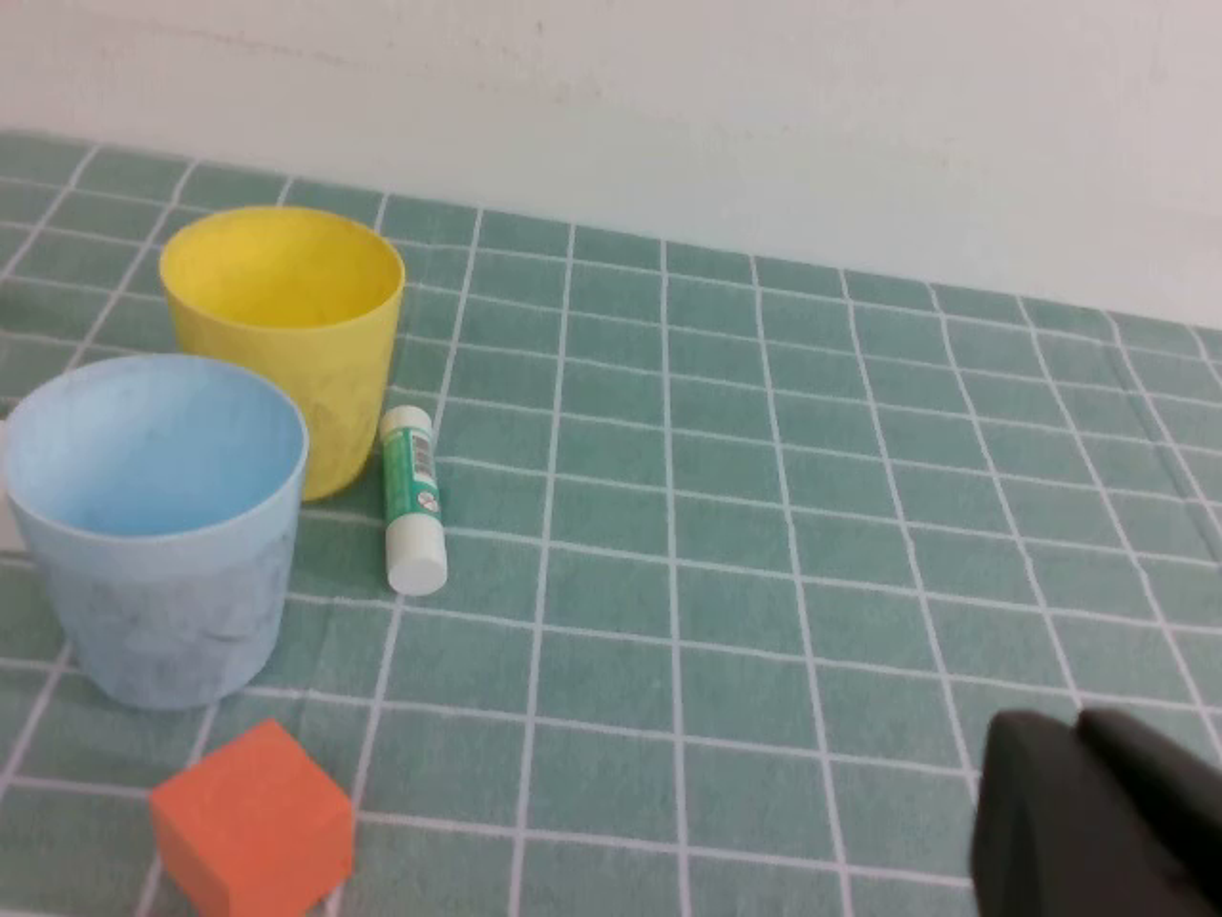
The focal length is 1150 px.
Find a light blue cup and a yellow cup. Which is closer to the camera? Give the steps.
Light blue cup: pixel (155, 469), depth ≈ 36.0 cm
Yellow cup: pixel (287, 295), depth ≈ 43.7 cm
Comparison: 36.0 < 43.7
Answer: light blue cup
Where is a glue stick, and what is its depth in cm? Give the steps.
Position in the image: (417, 568)
Edges: (385, 501), (439, 499)
Size in pixels = √((439 - 385)² + (501 - 499)²) = 54 px
Physical size ≈ 1.9 cm
Distance = focal length · physical size / size in pixels = 1150 · 1.9 / 54 = 40.5 cm
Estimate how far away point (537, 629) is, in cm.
40.5
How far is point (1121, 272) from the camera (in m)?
0.64
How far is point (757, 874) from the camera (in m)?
0.35
